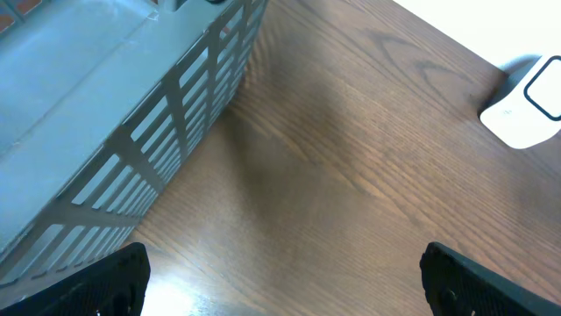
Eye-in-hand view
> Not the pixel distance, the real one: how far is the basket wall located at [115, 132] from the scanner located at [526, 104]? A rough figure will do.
approx. 53 cm
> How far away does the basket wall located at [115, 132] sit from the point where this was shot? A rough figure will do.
approx. 12 cm
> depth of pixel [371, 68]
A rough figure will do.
approx. 45 cm
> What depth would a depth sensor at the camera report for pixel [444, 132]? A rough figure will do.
approx. 45 cm
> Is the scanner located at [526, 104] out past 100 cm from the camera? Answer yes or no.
no
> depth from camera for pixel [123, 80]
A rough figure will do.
approx. 11 cm
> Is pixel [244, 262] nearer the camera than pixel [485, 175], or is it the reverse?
pixel [244, 262]
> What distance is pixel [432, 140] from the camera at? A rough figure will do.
approx. 44 cm
